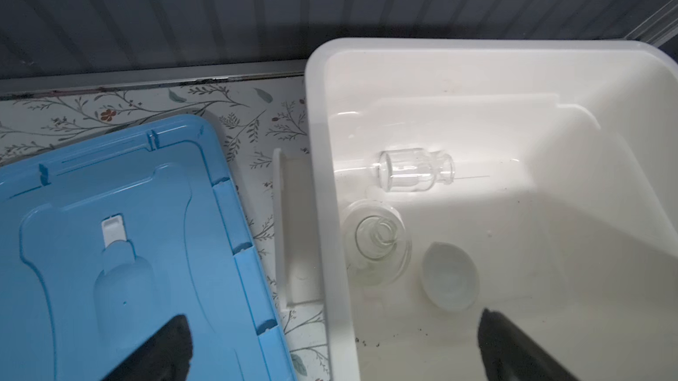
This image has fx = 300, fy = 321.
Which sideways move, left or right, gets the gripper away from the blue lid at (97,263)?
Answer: right
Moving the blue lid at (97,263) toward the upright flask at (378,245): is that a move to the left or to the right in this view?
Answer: right
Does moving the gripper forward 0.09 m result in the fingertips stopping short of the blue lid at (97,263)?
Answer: yes
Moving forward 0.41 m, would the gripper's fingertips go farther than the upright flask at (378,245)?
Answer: yes
